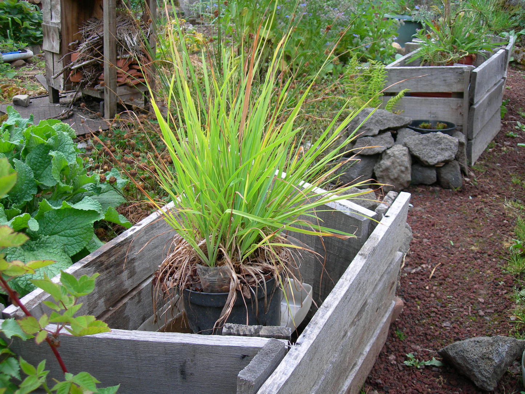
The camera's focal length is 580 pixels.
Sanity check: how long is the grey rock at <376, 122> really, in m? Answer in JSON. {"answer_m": 0.34}
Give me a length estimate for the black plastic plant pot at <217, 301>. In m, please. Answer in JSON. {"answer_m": 0.28}
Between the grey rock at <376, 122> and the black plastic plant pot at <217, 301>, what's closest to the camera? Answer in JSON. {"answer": "black plastic plant pot"}
